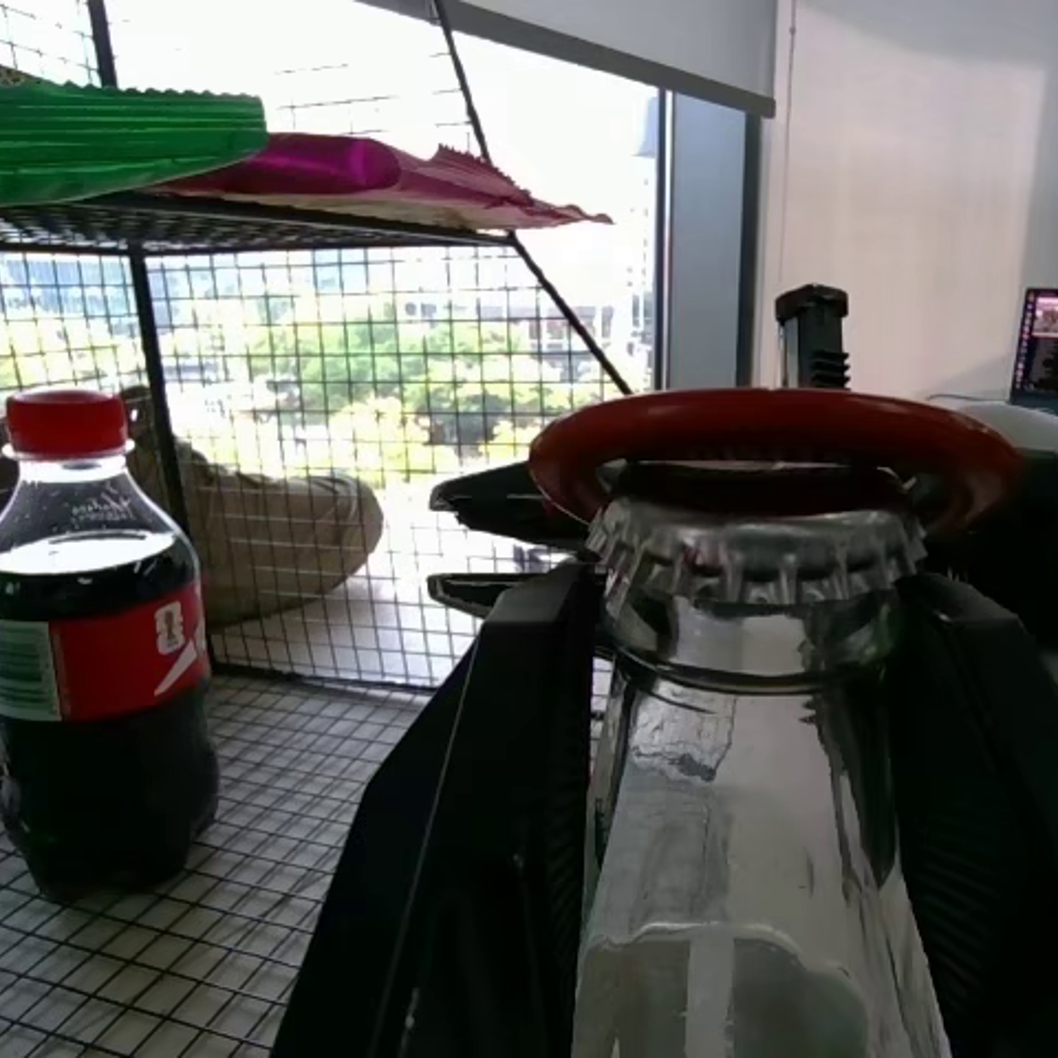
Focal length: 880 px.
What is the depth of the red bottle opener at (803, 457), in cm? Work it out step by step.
True size ≈ 4.6 cm
Edges: (530, 450), (1023, 463)
Apparent size = √((1023 - 530)² + (463 - 450)²) = 493 px
Distance = focal length · true size / apparent size = 880 · 4.6 / 493 = 8.2 cm
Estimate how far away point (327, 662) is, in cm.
43.0
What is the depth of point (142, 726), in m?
0.260
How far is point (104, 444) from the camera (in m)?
0.255
